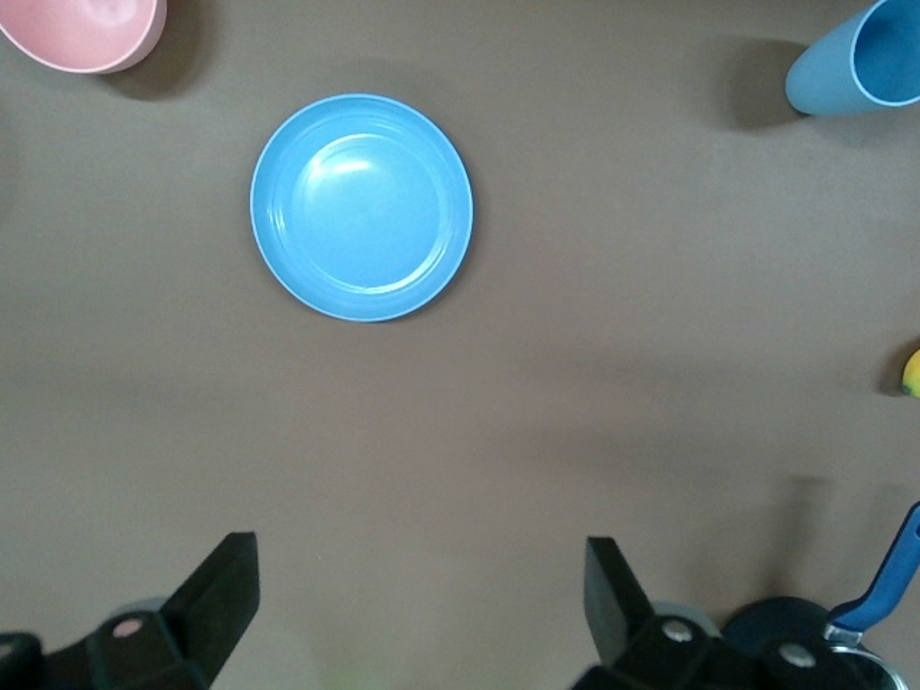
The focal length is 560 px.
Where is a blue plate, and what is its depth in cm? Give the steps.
Position in the image: (362, 197)
Edges: (361, 95), (361, 321)
Span in pixels = 321 - 95 = 226 px
Actual span ≈ 19.9 cm
Distance from the camera = focal length × actual span / span in pixels = 560 × 19.9 / 226 = 49.3 cm
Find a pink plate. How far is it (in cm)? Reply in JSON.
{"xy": [84, 36], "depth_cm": 47.1}
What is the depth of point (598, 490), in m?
0.588
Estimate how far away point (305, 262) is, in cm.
52.0
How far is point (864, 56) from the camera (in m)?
0.464
